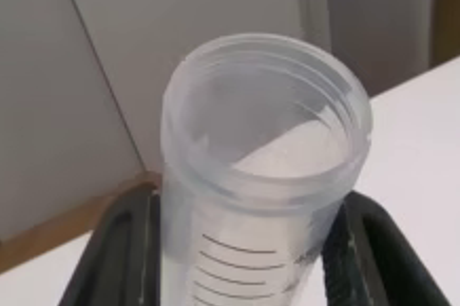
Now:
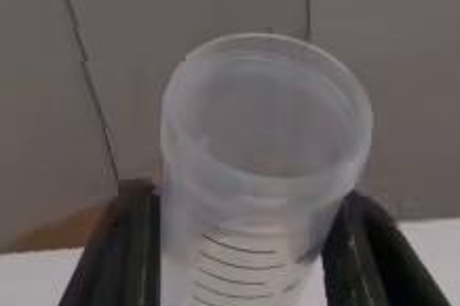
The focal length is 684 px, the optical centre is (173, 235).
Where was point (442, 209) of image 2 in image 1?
hidden
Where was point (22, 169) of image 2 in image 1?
out of view
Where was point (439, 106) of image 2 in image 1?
hidden
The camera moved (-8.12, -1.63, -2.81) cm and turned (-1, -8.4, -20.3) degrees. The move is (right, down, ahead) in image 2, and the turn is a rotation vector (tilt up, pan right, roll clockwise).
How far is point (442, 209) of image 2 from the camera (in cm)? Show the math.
In image 1: hidden, so can't triangulate
Depth by eye ~ 124.4 cm
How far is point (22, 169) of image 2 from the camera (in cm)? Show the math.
In image 1: out of view, so can't triangulate
Depth by eye ~ 134.5 cm
